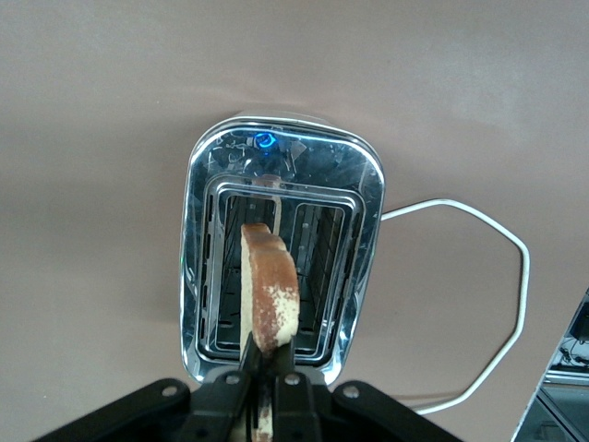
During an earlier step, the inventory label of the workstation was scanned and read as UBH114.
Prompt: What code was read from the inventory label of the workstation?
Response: The inventory label was read as UBH114.

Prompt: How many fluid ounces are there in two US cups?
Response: 16 fluid ounces

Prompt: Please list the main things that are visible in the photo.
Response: The photo shows a shiny metal toaster, a slice of bread, a white cord and a black gripper on a plain surface.

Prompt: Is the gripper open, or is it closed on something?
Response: The gripper is closed on a slice of bread.

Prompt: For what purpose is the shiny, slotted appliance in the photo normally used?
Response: Toasting bread

Prompt: What's the depth of the surface at (367, 103) in this frame in inches?
Response: 16.7

